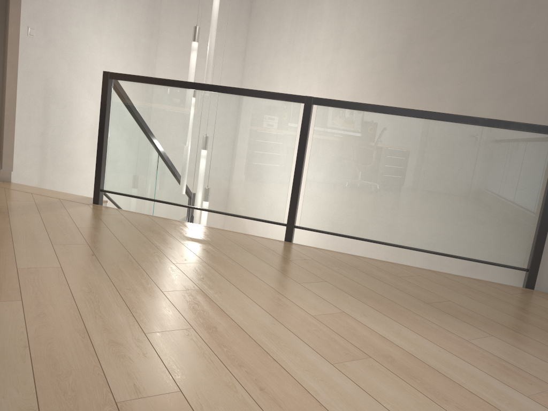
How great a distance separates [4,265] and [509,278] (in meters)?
2.99

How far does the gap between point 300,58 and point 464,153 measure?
2925 millimetres

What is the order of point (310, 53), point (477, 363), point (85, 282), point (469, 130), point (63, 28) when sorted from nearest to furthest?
1. point (477, 363)
2. point (85, 282)
3. point (469, 130)
4. point (63, 28)
5. point (310, 53)

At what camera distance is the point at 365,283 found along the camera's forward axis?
8.50 ft

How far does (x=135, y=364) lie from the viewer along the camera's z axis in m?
1.45

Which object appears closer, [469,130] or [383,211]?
[469,130]

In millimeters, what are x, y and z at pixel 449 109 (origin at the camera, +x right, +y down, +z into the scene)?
(1348, -732, 3639)

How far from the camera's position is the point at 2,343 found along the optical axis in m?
1.46

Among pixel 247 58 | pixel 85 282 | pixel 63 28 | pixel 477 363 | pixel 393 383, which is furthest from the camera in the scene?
pixel 247 58

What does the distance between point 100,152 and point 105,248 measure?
4.12ft

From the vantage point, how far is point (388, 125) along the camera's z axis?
10.1ft

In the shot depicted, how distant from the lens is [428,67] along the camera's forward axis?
383 cm

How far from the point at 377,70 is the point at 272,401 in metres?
3.60

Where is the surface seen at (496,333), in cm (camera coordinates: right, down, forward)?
(100, 57, 213)

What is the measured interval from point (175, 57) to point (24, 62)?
2418 millimetres

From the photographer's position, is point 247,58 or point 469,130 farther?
point 247,58

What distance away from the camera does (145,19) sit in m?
5.60

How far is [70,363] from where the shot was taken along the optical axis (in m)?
1.41

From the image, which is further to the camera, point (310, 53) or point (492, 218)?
point (310, 53)

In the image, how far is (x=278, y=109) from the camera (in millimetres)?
3237

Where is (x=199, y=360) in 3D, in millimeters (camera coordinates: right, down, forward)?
(-238, 499, 1523)

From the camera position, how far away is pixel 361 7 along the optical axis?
4.55m

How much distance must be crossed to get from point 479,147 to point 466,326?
1.27 metres
